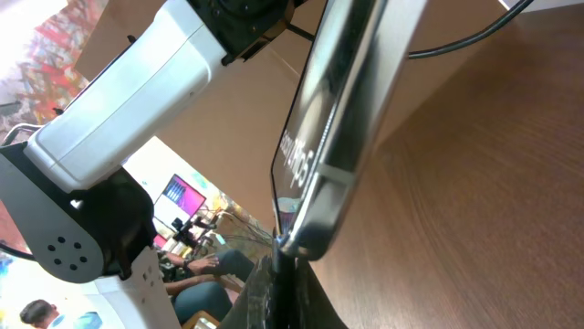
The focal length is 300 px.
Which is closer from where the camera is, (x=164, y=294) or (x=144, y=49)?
(x=144, y=49)

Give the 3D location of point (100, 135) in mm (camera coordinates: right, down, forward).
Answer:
(-148, -22, 231)

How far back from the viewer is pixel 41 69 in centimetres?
226.5

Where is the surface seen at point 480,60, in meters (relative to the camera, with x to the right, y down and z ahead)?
(0.412, -0.221, 0.633)

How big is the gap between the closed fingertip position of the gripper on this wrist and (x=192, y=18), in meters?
0.180

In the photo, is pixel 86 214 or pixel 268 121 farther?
pixel 268 121

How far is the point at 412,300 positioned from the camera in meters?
0.363

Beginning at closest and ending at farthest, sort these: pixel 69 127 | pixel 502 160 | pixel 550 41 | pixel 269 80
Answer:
pixel 69 127, pixel 502 160, pixel 550 41, pixel 269 80

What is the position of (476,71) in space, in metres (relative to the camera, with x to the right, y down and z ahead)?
(0.391, -0.191, 0.613)

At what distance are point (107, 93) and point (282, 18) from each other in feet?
0.464

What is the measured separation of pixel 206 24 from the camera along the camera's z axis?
0.199 metres

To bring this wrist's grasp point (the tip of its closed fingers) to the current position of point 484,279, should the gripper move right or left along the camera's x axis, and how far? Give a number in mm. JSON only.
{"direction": "right", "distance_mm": 205}

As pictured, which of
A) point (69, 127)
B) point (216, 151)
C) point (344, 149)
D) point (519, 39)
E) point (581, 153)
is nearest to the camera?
point (344, 149)

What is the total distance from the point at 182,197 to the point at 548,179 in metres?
2.537

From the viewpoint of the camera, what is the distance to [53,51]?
7.247 feet

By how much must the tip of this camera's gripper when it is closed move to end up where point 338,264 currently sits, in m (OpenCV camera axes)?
(0.091, 0.153, 0.455)

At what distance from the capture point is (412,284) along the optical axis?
0.379 metres

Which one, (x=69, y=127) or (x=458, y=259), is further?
(x=458, y=259)

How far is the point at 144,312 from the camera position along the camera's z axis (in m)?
0.302

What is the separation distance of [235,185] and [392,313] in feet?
1.954

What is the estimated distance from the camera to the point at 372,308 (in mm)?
407

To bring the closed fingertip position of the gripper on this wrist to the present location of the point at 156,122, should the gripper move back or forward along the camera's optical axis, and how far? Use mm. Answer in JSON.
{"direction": "forward", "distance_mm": 136}

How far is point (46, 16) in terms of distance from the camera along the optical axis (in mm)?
2095

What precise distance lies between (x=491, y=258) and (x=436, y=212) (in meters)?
0.120

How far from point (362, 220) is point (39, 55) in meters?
2.777

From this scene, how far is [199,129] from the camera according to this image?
828mm

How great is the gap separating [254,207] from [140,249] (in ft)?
1.961
